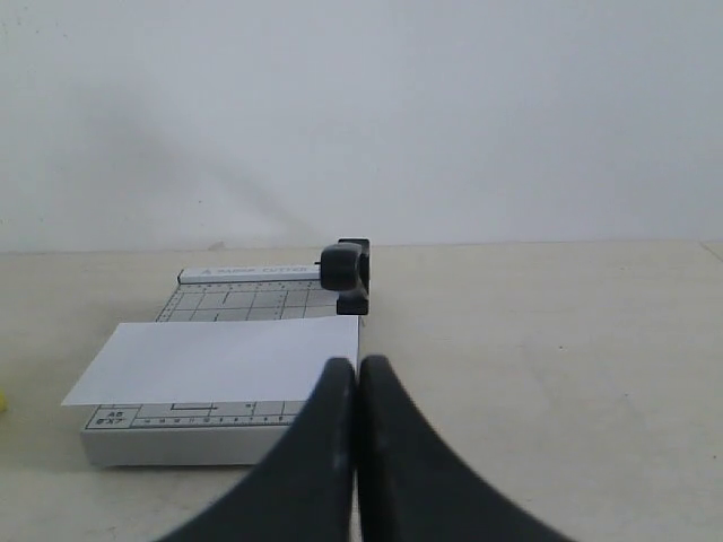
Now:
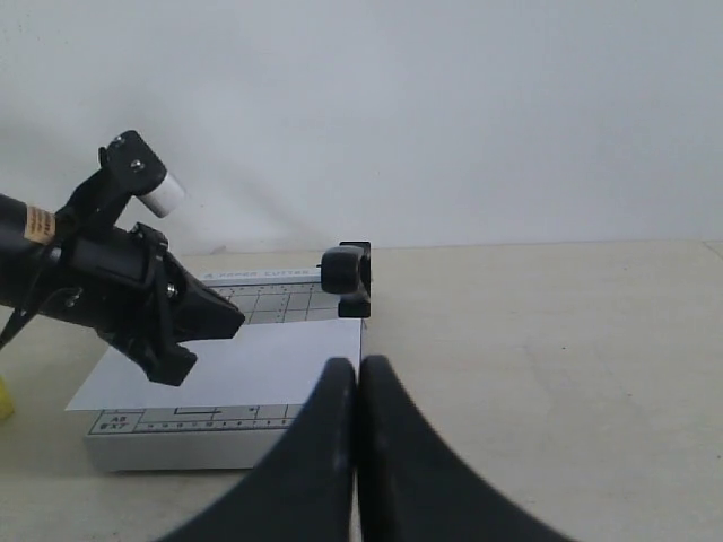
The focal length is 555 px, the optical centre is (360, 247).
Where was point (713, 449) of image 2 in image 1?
[709, 450]
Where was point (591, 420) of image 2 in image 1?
[588, 420]
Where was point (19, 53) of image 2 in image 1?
[18, 45]
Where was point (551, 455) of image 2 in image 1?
[548, 454]
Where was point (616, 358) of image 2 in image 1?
[613, 358]
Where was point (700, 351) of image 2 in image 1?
[697, 352]
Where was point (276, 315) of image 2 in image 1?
[274, 312]
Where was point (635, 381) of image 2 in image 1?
[632, 381]
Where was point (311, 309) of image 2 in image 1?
[309, 306]
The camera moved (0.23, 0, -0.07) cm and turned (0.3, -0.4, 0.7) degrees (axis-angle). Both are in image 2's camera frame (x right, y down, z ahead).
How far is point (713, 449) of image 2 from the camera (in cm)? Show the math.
In image 1: (709, 450)
Lens distortion: small
Without the rotation = (709, 450) rotated by (-0.3, 0.4, -0.7) degrees = (718, 450)
Disparity in x = 718 - 713 = 5 px, too small to triangulate
Estimated depth ~ 37.9 cm
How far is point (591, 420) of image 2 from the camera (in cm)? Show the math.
In image 1: (588, 420)
Lens distortion: small
Without the rotation = (588, 420) rotated by (-0.3, 0.4, -0.7) degrees = (595, 421)
Disparity in x = 595 - 591 = 4 px, too small to triangulate
Estimated depth ~ 41.1 cm
